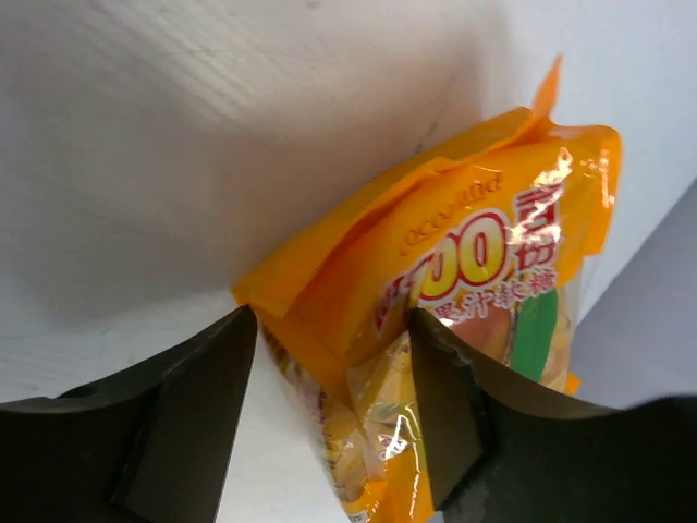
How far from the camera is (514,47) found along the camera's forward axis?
172mm

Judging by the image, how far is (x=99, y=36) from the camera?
10.1 cm

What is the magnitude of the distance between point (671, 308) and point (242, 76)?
1.343 feet

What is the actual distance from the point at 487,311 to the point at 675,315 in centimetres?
32.3

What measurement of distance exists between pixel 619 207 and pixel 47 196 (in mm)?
329

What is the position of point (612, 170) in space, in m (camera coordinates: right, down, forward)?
(0.091, -0.034, 0.146)

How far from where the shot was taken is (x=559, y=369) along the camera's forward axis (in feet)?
0.614

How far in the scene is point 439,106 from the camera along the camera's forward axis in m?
0.166

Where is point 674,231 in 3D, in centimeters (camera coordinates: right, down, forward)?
(29.9, -3.3, 38.6)

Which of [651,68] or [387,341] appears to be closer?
[387,341]

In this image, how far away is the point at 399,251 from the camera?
126 millimetres

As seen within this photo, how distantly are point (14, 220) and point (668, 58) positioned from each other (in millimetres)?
313

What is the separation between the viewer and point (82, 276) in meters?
0.127

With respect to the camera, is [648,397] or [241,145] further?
[648,397]

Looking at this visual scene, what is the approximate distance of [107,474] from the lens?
0.061 metres

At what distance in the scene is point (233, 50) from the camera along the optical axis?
0.387 ft

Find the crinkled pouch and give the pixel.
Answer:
[468,262]

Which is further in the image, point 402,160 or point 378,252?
point 402,160
